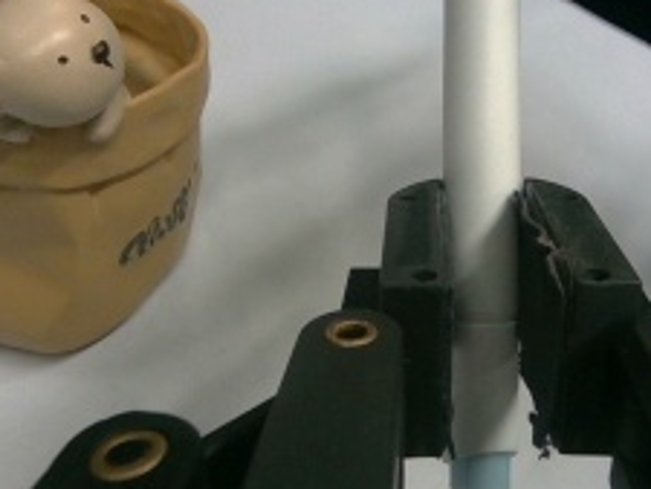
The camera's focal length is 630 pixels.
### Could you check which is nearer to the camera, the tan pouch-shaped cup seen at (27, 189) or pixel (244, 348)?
tan pouch-shaped cup seen at (27, 189)

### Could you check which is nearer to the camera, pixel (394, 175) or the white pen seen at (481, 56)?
white pen seen at (481, 56)

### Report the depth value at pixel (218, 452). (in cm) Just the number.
6

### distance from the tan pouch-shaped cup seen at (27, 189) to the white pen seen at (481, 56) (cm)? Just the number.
11

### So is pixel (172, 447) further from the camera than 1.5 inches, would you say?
Yes.

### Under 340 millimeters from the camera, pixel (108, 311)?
Yes.

